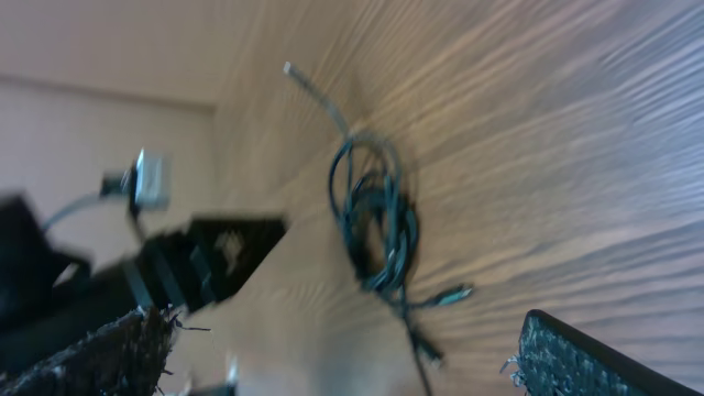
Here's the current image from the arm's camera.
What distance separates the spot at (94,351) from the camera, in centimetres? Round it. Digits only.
7
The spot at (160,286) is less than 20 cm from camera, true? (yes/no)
no
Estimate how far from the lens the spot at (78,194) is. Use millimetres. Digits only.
855
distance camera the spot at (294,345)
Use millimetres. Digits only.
549
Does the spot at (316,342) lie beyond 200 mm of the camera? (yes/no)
yes
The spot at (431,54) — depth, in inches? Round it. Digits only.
11
